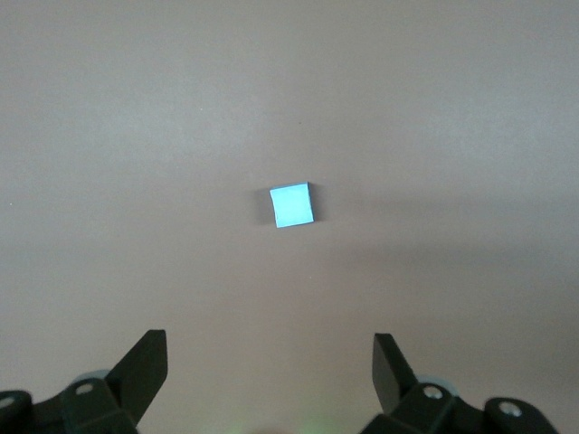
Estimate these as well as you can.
Query: Sideways and up-down adjustment to point the claw at the light blue block? Roughly is fine.
Result: Right: 10 millimetres, then up: 54 millimetres
Query: Report the distance the light blue block lies ahead of the fingertips along the gripper's heading. Roughly is fine.
Result: 407 millimetres
